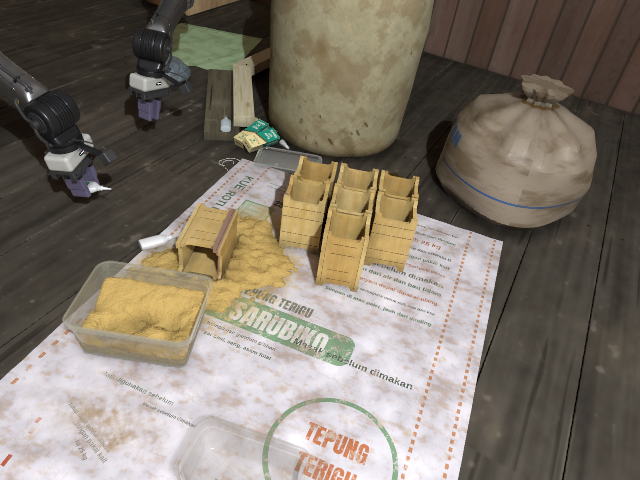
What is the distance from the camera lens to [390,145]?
62.76 inches

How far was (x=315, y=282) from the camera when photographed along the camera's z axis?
3.633 feet

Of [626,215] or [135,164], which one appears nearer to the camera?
[135,164]

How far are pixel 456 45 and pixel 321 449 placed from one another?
193.0 cm

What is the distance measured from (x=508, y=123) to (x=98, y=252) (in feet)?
3.195

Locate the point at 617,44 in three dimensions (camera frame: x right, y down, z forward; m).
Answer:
(1.113, -0.731, 1.972)

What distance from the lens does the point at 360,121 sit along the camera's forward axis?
1.434 m

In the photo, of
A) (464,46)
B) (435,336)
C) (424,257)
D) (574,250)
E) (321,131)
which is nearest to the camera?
(435,336)

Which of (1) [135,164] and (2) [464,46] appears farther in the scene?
(2) [464,46]

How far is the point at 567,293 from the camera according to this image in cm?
118.0

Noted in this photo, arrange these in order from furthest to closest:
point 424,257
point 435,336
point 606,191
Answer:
point 606,191
point 424,257
point 435,336

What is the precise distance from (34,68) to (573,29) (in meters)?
1.942

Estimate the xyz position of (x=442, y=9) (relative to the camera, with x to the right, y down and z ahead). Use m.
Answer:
(0.512, -0.963, 2.203)

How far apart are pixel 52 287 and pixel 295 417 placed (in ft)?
1.749

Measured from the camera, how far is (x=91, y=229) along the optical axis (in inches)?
45.27

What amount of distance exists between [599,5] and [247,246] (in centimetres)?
167.1

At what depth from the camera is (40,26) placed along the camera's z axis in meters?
2.015

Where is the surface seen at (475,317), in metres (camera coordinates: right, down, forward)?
(0.320, 0.159, 1.085)

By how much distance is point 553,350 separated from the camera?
1041mm

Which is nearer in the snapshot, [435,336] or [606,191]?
[435,336]

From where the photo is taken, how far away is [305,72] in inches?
53.82

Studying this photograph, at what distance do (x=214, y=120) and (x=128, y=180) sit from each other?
0.356 m

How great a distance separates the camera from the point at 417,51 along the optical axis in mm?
1396
